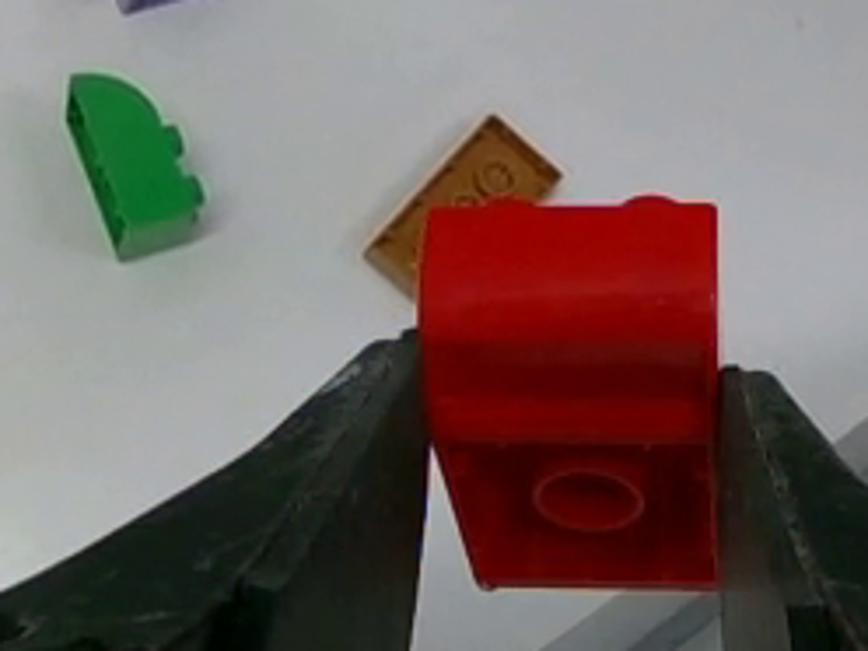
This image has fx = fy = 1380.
If the camera's far clipping plane were pulled steadily inward, which of the red lego @ (575, 390) or the green lego @ (134, 162) would get clipped first?
=> the green lego
If they were matching objects, which would take up more pixels in this wrist-camera shot, the green lego @ (134, 162) or the red lego @ (575, 390)?
=> the red lego
A hand sweeping in sideways from the left side of the frame would come level with which one first, the red lego @ (575, 390) or the green lego @ (134, 162)?
=> the green lego
Viewing this photo upside down, on which side of the red lego @ (575, 390) does the green lego @ (134, 162) appear: left or right?
=> right
